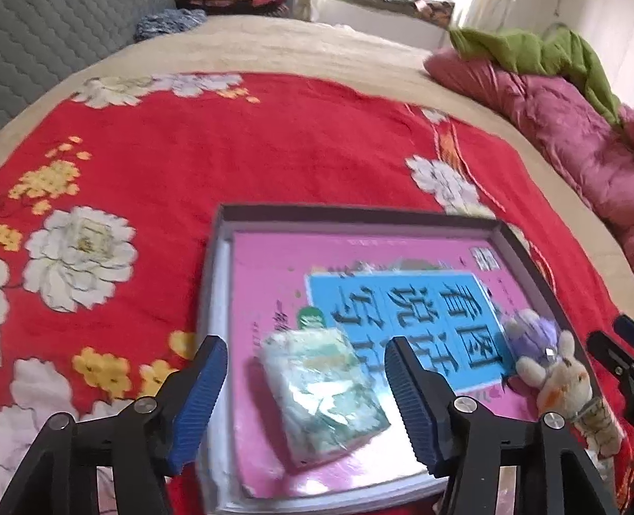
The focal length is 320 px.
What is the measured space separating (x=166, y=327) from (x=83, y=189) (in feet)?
0.60

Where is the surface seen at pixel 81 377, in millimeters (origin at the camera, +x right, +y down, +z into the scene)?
(-150, 77, 151)

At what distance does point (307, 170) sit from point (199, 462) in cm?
30.5

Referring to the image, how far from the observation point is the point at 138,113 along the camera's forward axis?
0.36 m

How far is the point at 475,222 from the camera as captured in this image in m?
0.32

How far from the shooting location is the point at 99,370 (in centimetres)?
15.7

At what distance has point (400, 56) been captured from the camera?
107.6 cm

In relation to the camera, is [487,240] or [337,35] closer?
[487,240]

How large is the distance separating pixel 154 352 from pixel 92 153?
263 mm

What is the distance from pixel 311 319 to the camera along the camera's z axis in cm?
22.6

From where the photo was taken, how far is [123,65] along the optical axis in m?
0.54

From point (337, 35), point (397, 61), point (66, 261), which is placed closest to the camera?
point (66, 261)

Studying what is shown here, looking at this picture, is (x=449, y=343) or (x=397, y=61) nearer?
(x=449, y=343)

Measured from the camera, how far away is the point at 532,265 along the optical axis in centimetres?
27.7

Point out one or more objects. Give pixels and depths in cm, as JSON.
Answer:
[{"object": "tissue pack", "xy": [322, 396], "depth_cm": 15.8}]

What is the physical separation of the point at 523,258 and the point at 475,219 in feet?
0.23

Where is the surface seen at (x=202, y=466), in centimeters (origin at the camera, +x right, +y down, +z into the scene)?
(-5.5, 10.1, 12.2)

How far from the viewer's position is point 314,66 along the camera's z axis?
682 mm
